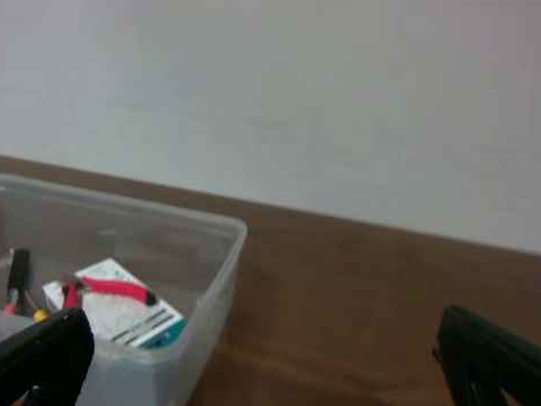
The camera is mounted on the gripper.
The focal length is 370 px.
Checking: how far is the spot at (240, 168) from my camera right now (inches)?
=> That's 25.1 inches.
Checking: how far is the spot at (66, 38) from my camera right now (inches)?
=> That's 23.9 inches.
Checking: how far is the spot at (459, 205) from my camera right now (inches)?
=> That's 23.0 inches.
